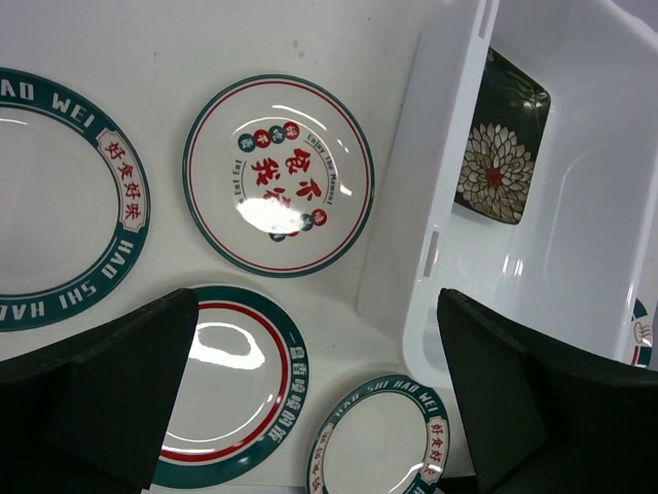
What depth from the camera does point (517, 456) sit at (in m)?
0.087

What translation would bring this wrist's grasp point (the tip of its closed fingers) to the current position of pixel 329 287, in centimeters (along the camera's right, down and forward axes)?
(0.3, 2.3, 29.5)

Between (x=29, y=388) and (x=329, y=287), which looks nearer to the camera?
(x=29, y=388)

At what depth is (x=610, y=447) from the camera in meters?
0.060

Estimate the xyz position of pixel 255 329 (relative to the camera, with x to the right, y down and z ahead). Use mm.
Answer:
(-77, 78, 405)

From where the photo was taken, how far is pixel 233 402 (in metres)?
0.403

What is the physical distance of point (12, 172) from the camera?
312mm

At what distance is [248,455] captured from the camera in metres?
0.404

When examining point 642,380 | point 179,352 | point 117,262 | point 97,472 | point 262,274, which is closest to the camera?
point 642,380

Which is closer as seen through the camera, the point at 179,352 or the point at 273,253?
the point at 179,352

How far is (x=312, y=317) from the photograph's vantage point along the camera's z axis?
0.438 metres

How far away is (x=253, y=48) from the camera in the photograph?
1.280 feet

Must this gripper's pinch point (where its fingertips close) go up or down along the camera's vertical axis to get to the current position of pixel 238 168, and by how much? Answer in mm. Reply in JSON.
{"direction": "up", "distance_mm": 98}

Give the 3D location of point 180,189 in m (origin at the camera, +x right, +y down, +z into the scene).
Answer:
(-0.140, -0.058, 0.371)

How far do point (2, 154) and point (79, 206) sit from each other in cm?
6.3

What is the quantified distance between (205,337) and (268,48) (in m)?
0.290

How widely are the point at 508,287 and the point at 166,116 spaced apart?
0.479 meters

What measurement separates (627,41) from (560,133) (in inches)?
5.40

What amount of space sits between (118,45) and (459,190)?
37.8cm

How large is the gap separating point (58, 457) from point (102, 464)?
0.016m

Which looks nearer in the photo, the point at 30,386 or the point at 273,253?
the point at 30,386

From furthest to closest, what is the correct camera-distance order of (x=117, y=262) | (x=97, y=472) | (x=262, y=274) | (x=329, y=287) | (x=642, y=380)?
1. (x=329, y=287)
2. (x=262, y=274)
3. (x=117, y=262)
4. (x=97, y=472)
5. (x=642, y=380)

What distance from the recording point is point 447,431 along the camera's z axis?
53.2 cm

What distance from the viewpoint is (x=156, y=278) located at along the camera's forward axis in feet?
1.204

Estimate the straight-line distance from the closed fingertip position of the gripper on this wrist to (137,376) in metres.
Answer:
0.066

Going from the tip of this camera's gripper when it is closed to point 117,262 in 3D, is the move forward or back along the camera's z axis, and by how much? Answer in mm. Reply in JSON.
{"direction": "forward", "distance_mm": 192}

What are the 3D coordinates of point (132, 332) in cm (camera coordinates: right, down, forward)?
(-5.1, 2.0, 10.1)
